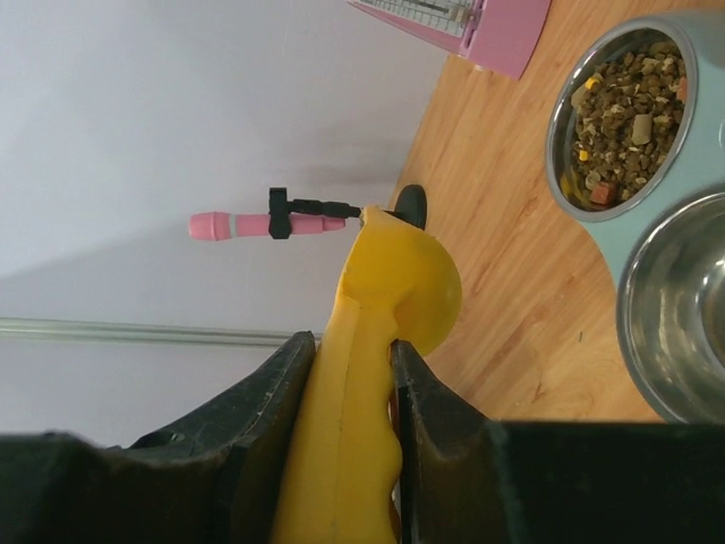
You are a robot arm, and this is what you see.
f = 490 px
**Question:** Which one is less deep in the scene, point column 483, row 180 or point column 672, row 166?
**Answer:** point column 672, row 166

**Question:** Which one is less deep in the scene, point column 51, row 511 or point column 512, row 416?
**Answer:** point column 51, row 511

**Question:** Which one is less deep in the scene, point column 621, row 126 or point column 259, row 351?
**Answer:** point column 621, row 126

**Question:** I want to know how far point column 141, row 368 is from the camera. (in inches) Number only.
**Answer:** 40.5

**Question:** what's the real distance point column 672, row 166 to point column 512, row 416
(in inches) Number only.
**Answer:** 12.1

